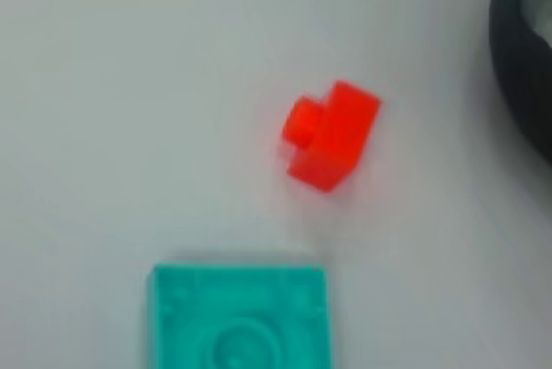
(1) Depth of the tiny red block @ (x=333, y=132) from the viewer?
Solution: About 216 millimeters.
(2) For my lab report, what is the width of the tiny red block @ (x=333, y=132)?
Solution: About 16 millimeters.
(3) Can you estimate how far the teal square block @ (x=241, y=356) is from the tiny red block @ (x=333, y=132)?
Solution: About 45 millimeters.
